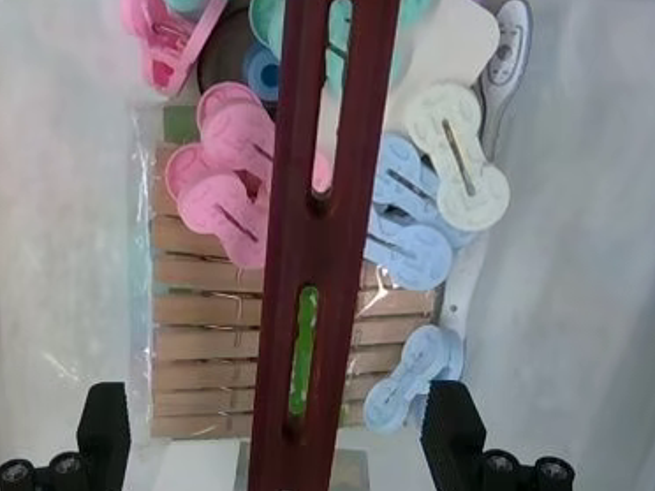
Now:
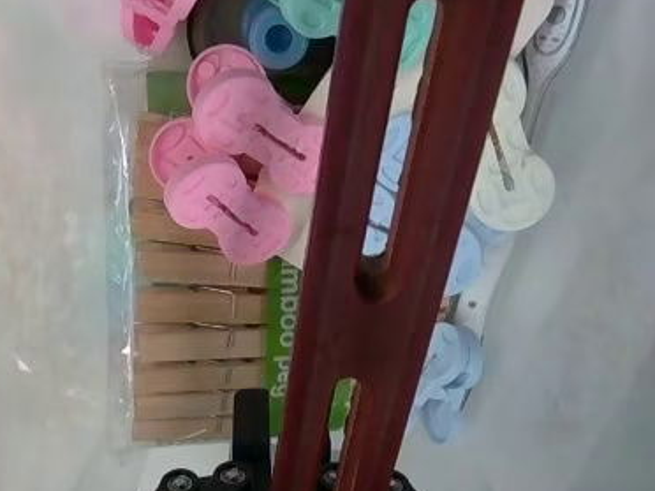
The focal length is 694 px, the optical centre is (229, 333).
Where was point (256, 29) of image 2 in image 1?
[253, 69]
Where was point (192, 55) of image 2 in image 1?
[201, 92]
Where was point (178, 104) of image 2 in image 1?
[190, 133]
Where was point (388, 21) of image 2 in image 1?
[314, 13]
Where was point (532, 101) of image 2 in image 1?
[490, 124]
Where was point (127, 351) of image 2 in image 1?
[147, 351]
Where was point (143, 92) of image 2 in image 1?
[160, 124]
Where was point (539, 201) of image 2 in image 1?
[497, 204]
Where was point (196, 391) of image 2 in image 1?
[208, 388]
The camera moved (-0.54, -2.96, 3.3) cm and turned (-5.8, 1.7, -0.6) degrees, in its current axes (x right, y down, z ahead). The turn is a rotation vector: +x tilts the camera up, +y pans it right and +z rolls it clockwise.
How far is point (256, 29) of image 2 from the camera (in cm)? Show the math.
Match in image 1: (253, 69)
Lens distortion: small
Without the rotation = (253, 69) rotated by (5.8, -1.7, 0.6) degrees = (236, -15)
Shift in y = -15 - 29 = -44 px
Pixels from centre = -15 - 333 = -348 px
Depth = (focal length * move down - pixels from centre * move ahead) / shift = (694 * (-2.96) - (-348) * 3.3) / (-44) = (-2054.24 - (-1148.4)) / (-44) = -905.84 / (-44) = 20.6 cm
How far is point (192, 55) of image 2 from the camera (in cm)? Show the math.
Match in image 1: (201, 92)
Lens distortion: small
Without the rotation = (201, 92) rotated by (5.8, -1.7, 0.6) degrees = (182, 9)
Shift in y = 9 - 55 = -46 px
Pixels from centre = 9 - 333 = -324 px
Depth = (focal length * move down - pixels from centre * move ahead) / shift = (694 * (-2.96) - (-324) * 3.3) / (-46) = (-2054.24 - (-1069.2)) / (-46) = -985.04 / (-46) = 21.4 cm
